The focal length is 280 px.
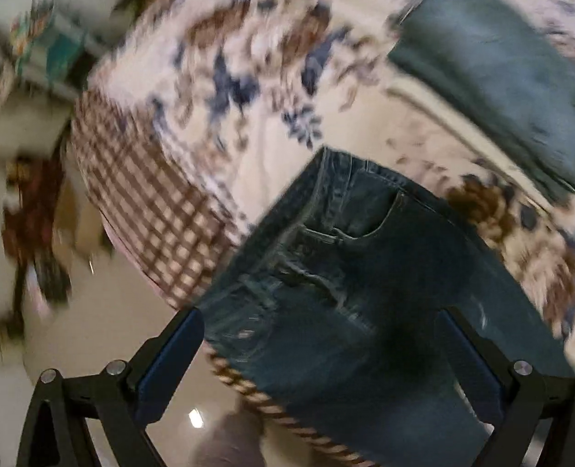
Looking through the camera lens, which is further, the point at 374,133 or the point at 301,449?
the point at 301,449

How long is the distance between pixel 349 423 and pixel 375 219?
270mm

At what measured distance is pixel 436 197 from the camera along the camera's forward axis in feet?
0.99

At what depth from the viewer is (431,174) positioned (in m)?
0.30

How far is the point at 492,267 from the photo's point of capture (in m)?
0.28

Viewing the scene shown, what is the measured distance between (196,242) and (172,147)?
0.16 metres

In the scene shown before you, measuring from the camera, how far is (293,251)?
325 millimetres

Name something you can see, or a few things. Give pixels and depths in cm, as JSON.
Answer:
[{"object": "pants", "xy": [361, 263], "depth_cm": 31.3}]

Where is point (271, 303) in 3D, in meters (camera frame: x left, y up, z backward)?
(0.020, -0.081, -0.319)

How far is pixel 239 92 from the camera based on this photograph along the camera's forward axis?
377 mm

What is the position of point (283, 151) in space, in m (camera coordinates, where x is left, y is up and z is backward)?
(0.007, 0.106, -0.354)

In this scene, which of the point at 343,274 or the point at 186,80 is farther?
the point at 186,80

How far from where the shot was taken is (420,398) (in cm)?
28.7

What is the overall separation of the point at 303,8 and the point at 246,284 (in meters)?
0.44

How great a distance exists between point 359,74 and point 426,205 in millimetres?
199

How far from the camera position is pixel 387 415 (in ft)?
0.96

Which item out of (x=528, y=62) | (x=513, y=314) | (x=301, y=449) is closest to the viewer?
(x=528, y=62)

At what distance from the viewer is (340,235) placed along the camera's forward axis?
31.8 cm
